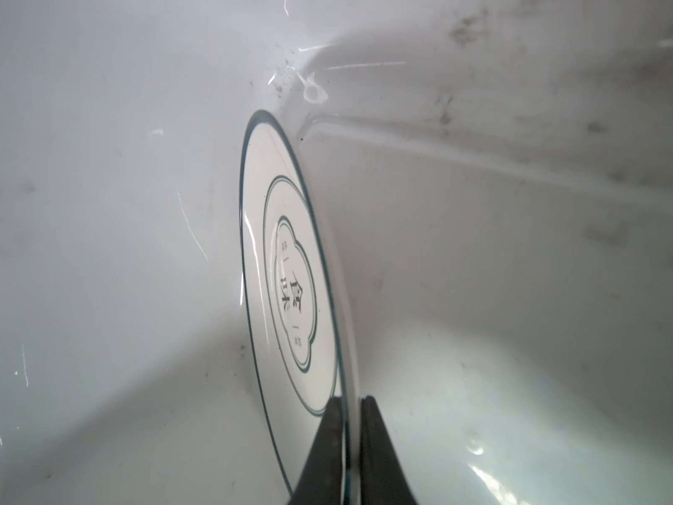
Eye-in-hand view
The black-rimmed white plate at pixel (290,284) is at a depth of 175 millimetres.
In the comparison between the point at (643,415) and the point at (134,165), the closer to the camera is the point at (643,415).
The range from the camera to the point at (129,338) is 199 millimetres.
The front-to-back separation from the point at (502,443) back to the point at (216,431) is 128 millimetres.
Seen from the camera, of the point at (186,59) and the point at (171,417) the further one is the point at (171,417).
Straight-line distance, the point at (502,443) to the black-rimmed white plate at pixel (290,284): 124 millimetres.
